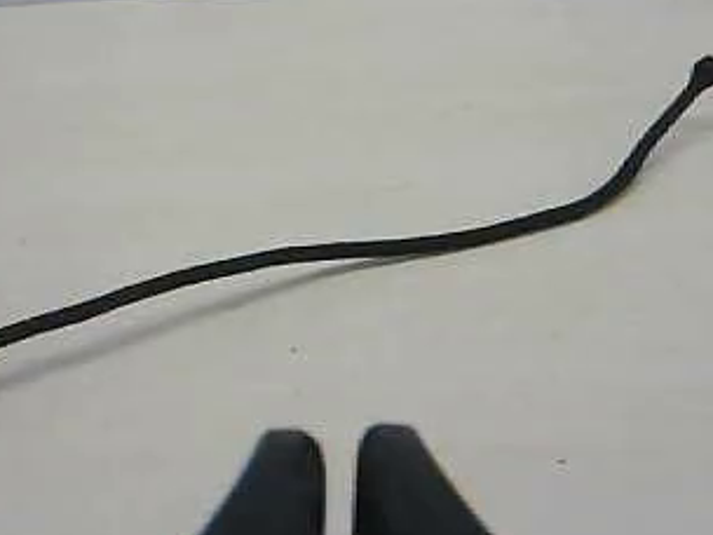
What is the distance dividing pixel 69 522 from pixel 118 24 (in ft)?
1.302

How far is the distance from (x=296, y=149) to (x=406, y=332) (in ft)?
0.489

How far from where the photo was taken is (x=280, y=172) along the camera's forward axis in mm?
532

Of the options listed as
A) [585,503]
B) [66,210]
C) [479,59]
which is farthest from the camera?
[479,59]

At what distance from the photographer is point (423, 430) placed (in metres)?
0.387

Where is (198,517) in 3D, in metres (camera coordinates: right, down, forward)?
(-0.049, 0.078, 0.360)

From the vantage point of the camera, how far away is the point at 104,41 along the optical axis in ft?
2.184

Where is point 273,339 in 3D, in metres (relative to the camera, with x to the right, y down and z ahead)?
(-0.031, 0.027, 0.431)

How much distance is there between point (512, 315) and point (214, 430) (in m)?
0.121

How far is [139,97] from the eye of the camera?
603mm

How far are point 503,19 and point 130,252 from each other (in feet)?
0.923

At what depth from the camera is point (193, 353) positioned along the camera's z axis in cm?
42.7

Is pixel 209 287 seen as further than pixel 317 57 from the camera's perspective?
No

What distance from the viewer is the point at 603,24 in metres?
0.643

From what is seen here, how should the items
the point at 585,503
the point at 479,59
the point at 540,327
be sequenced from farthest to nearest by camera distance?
the point at 479,59 → the point at 540,327 → the point at 585,503

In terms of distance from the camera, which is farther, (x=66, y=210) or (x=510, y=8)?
(x=510, y=8)

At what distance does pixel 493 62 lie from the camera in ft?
2.009

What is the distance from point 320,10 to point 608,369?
1.144 ft

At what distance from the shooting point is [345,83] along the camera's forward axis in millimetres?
602

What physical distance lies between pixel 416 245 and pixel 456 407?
0.095 m

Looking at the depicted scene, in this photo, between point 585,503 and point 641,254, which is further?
point 641,254

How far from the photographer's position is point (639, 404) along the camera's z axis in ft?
1.285

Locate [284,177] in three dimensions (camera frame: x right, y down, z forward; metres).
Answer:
(-0.033, -0.041, 0.528)
